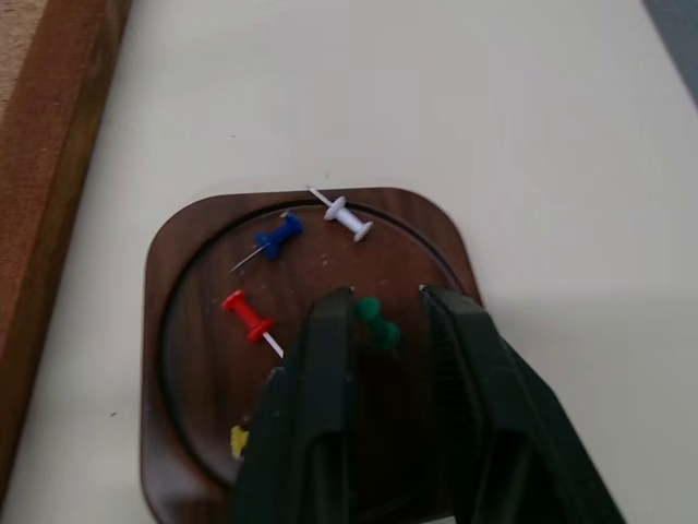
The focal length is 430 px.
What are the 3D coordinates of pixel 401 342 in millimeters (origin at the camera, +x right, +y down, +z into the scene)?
(16, 21, 114)

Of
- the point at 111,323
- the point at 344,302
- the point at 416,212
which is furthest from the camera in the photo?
the point at 416,212

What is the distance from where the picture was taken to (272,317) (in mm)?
113

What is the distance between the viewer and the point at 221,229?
122 millimetres

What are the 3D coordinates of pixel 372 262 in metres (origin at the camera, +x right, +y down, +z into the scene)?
(0.008, 0.000, 0.124)

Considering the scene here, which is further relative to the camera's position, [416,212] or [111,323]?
[416,212]

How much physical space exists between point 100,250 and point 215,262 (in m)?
0.033

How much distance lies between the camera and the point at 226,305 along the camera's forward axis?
0.368ft

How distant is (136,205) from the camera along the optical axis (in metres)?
0.127

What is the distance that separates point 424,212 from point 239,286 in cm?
6.1

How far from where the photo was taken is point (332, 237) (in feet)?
0.411

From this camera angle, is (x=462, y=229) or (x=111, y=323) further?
(x=462, y=229)

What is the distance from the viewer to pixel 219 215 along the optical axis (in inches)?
4.86

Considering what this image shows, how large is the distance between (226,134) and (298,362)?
0.327 feet

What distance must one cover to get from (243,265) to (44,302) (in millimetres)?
52

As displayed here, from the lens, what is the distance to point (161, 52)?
0.504ft

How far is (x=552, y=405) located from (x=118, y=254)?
0.112 meters

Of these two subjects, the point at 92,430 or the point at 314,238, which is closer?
the point at 92,430

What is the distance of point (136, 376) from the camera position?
108 millimetres

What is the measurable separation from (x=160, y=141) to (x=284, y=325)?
0.247ft

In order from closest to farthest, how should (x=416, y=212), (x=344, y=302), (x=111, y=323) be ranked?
(x=344, y=302) < (x=111, y=323) < (x=416, y=212)

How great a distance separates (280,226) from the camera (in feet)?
0.409

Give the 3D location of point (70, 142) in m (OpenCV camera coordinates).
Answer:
(-0.080, -0.035, 0.125)
